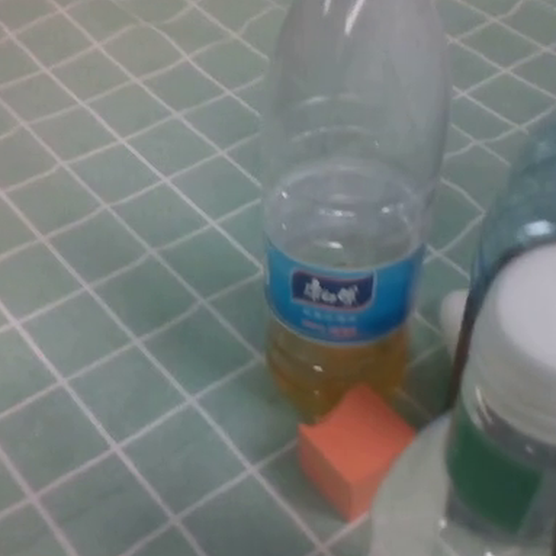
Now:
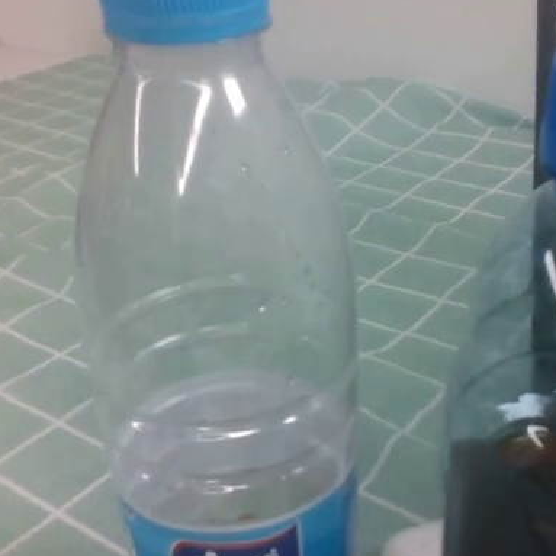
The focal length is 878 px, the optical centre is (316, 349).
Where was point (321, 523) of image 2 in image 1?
[390, 277]
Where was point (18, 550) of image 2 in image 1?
[183, 245]
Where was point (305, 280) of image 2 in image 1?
[413, 120]
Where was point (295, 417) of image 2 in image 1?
[388, 209]
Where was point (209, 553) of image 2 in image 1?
[315, 280]
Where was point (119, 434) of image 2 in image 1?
[272, 191]
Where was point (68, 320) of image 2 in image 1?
[239, 62]
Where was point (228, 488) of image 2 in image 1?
[335, 244]
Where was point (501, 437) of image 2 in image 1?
[511, 252]
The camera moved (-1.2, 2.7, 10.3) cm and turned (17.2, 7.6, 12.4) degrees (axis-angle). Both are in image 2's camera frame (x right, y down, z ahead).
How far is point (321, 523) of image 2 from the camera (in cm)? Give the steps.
Same point in image 1: (390, 277)
Lens distortion: small
With the camera's turn undone = (390, 277) rotated by (-17.2, -7.6, -12.4) degrees = (285, 540)
Disparity in x = 285 − 321 = -36 px
Pixels from centre = 285 − 316 = -31 px
Depth = (focal length × move right − pixels from centre × move ahead) ÷ disparity = (878 × (-1.2) − (-31) × 10.3) ÷ (-36) = (-1053.6 − (-319.3)) ÷ (-36) = -734.3 ÷ (-36) = 20.4 cm
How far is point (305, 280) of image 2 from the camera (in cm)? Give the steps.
Same point in image 1: (413, 120)
Lens distortion: small
With the camera's turn undone = (413, 120) rotated by (-17.2, -7.6, -12.4) degrees = (273, 385)
Disparity in y = 385 − 280 = 105 px
Pixels from centre = 385 − 349 = 36 px
Depth = (focal length × move down − pixels from centre × move ahead) ÷ disparity = (878 × 2.7 − 36 × 10.3) ÷ 105 = (2370.6 − 370.8) ÷ 105 = 1999.8 ÷ 105 = 19.0 cm
